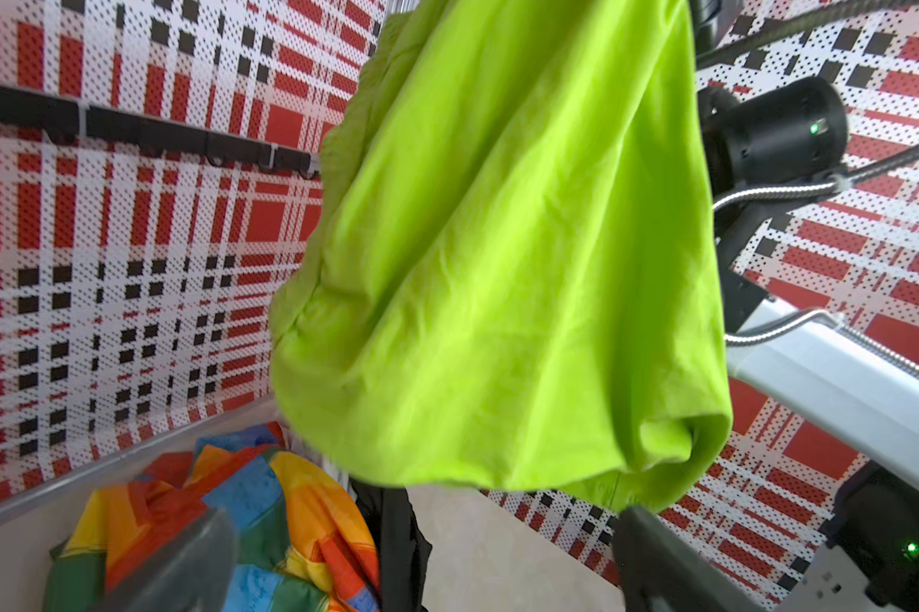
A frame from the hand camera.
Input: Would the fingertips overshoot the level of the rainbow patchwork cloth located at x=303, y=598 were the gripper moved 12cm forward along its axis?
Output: No.
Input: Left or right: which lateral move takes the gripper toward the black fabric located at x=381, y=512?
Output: left
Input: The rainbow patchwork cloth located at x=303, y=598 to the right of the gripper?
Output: No.
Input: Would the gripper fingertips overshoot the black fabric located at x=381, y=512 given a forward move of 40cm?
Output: Yes.
